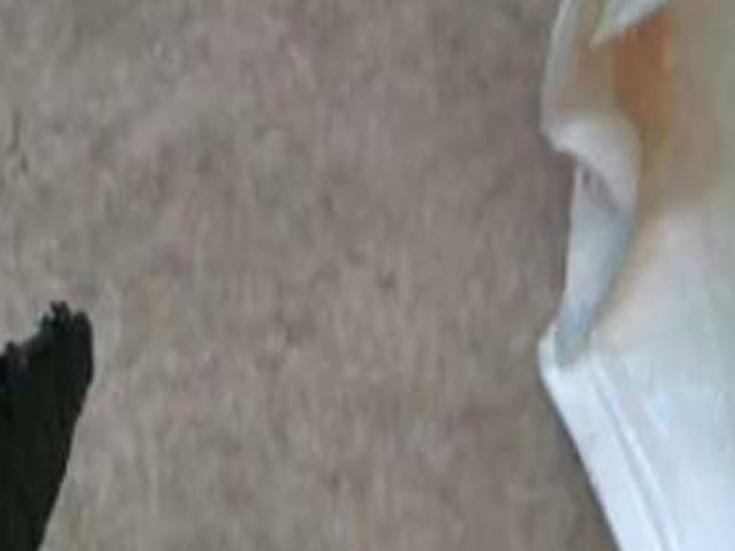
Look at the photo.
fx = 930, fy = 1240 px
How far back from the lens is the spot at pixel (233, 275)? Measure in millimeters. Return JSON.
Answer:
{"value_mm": 171}
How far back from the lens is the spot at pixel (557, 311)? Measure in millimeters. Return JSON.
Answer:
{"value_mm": 153}
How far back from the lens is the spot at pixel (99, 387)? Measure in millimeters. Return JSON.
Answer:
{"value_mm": 165}
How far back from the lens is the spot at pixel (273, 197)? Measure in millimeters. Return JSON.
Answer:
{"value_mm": 177}
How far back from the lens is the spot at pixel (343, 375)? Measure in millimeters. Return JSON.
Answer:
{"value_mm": 157}
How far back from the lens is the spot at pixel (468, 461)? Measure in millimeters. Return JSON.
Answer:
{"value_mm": 145}
